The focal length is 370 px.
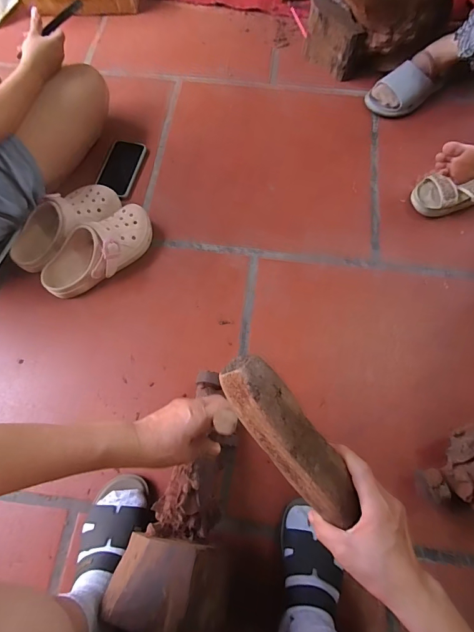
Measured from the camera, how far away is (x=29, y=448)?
31.8 centimetres

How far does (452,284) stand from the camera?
77.2 cm

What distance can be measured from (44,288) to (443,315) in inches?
31.41

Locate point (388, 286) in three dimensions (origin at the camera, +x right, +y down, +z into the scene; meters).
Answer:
(0.314, -0.061, 0.771)

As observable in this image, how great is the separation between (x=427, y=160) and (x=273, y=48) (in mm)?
554

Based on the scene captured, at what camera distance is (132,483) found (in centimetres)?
59.5

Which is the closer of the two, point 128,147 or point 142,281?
point 142,281

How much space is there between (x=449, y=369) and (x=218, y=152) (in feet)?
2.20

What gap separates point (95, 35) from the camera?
1.07 m

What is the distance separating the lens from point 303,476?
0.33 metres

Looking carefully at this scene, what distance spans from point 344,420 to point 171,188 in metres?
0.60

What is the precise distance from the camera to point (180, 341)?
0.72 meters

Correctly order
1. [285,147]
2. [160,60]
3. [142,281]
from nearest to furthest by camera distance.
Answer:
[142,281] < [285,147] < [160,60]

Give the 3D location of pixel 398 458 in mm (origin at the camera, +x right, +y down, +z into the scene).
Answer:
(273, 241, 621)

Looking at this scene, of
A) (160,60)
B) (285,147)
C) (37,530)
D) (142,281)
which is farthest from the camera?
(160,60)

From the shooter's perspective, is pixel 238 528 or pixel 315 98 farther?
pixel 315 98

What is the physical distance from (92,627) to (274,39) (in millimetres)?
1356

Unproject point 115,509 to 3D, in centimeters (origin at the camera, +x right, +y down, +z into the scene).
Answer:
(-18.8, 29.8, 56.3)

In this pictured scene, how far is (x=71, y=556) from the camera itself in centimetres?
57.7

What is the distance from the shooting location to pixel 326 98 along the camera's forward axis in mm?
933

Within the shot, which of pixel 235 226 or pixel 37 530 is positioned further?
pixel 235 226

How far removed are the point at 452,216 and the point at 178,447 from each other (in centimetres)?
77.4

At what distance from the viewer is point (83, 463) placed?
13.81 inches
